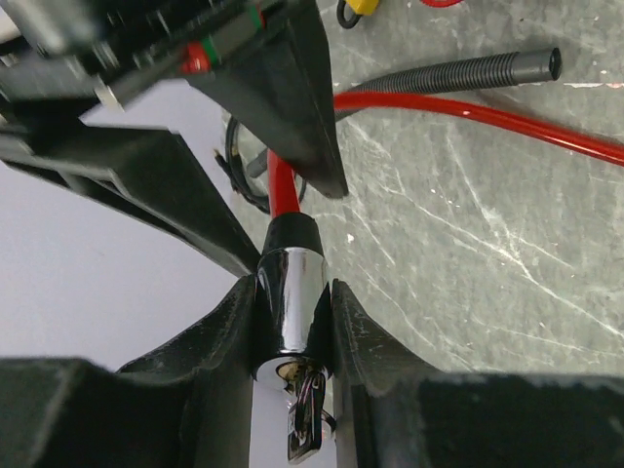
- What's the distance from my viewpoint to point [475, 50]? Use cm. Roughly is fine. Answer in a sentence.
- The distance from the camera to point [475, 50] is 35 cm.
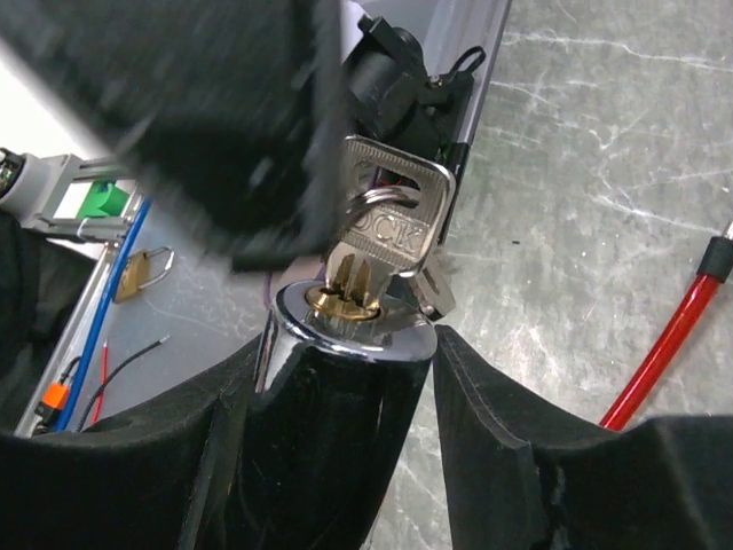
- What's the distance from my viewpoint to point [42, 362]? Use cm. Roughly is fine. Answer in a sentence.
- The distance from the camera to point [42, 362] is 80 cm.
